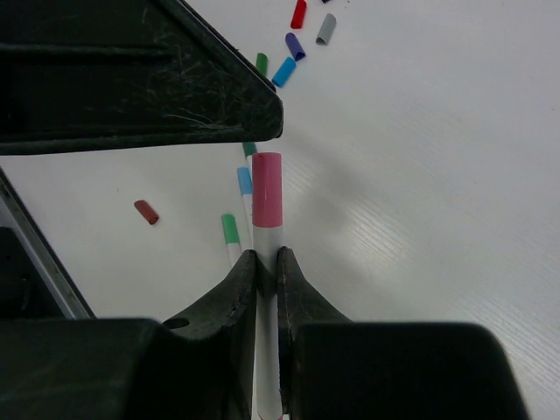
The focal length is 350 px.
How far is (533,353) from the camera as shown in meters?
0.238

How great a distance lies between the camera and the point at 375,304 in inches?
10.95

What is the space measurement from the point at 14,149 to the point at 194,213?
272 millimetres

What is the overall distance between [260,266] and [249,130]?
0.175 feet

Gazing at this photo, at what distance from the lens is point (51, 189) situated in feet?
1.418

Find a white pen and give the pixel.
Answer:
(268, 237)

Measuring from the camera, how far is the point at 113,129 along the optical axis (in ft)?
0.309

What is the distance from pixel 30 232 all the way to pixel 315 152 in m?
0.366

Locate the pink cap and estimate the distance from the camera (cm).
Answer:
[266,187], 14.1 cm

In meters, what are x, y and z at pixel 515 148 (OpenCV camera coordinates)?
(0.188, -0.052, 0.274)

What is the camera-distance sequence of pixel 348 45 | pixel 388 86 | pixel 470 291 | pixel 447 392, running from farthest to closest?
pixel 348 45
pixel 388 86
pixel 470 291
pixel 447 392

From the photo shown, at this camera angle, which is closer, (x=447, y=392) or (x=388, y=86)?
(x=447, y=392)

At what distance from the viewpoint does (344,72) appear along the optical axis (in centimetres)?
34.2

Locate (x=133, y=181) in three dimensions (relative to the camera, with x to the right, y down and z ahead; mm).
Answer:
(-169, -35, 392)

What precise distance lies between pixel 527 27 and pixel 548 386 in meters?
0.286

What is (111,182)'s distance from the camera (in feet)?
1.321

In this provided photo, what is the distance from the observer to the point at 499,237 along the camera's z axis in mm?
262

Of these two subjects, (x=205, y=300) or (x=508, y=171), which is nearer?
(x=205, y=300)

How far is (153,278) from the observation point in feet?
1.151
